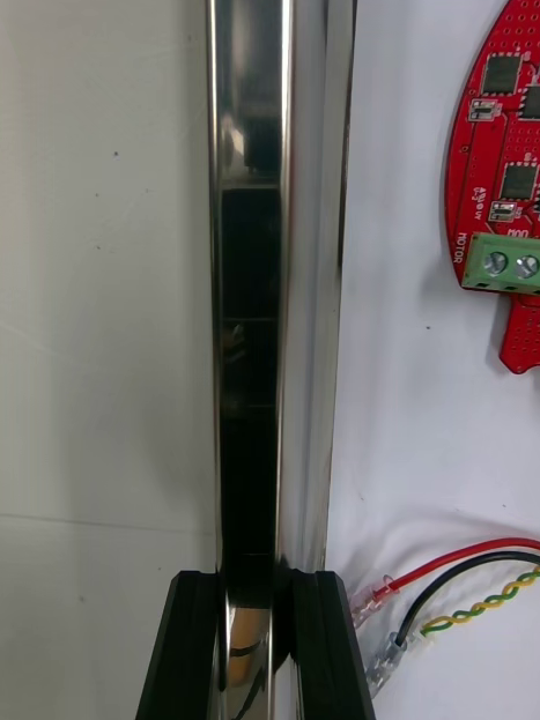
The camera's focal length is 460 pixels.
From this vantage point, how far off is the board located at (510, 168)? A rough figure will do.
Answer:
About 0.09 meters.
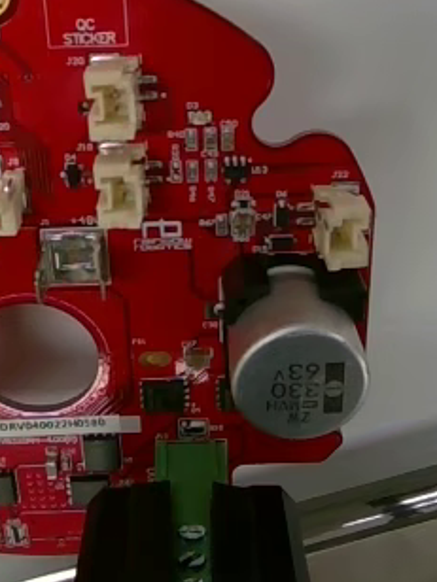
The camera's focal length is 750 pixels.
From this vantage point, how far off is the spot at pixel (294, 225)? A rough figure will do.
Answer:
About 0.11 meters.
